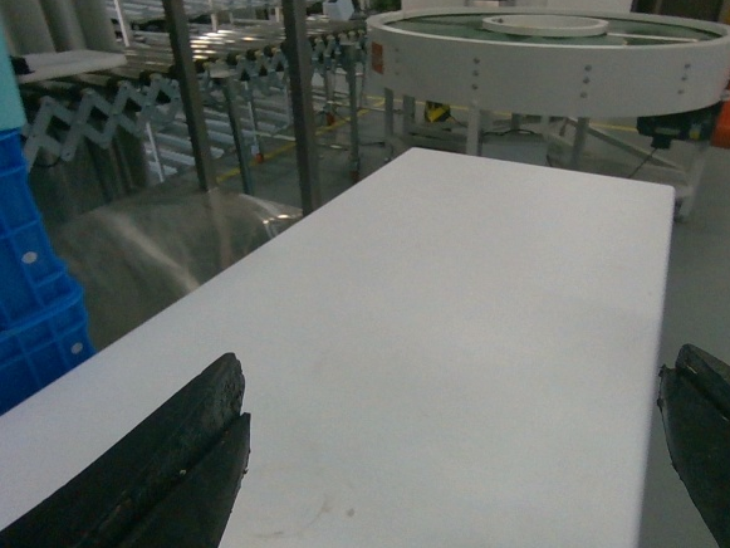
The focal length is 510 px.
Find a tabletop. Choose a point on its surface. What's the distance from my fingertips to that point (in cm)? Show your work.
Where the fingertips would meet: at (458, 373), depth ≈ 10.0 cm
Tabletop: at (479, 309), depth ≈ 56.9 cm
Ahead = object depth - fingertip depth = 56.9 - 10.0 = 46.9 cm
Right of the fingertips ≈ 6.4 cm
Down from the fingertips ≈ 3.5 cm
Distance = √(ahead² + right² + down²) = √(46.9² + 6.4² + 3.5²) = 47.5 cm
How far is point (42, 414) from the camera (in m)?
0.427
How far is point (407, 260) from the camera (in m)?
0.665
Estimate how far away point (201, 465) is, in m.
0.086
